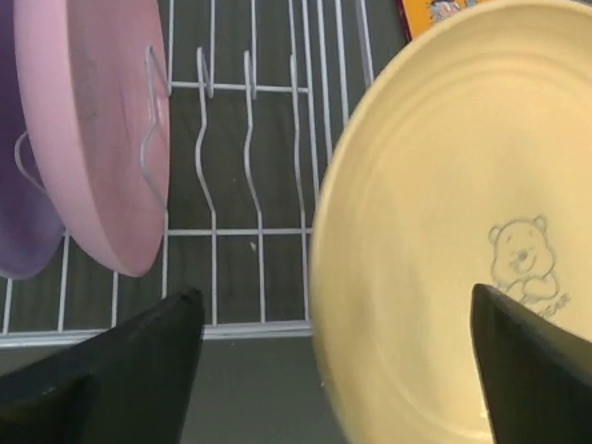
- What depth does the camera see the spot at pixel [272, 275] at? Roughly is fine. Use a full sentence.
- The camera is separated from the spot at pixel [272, 275] by 37 centimetres.
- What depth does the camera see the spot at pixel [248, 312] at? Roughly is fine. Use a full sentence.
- The camera is separated from the spot at pixel [248, 312] by 36 centimetres.
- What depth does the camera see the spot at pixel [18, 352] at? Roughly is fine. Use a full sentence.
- The camera is separated from the spot at pixel [18, 352] by 33 centimetres.
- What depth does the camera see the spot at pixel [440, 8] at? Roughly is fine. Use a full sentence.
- The camera is separated from the spot at pixel [440, 8] by 45 centimetres.
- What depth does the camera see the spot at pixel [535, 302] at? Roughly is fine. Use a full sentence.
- The camera is separated from the spot at pixel [535, 302] by 20 centimetres.
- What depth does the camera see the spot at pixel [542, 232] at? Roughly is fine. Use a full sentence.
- The camera is separated from the spot at pixel [542, 232] by 21 centimetres.
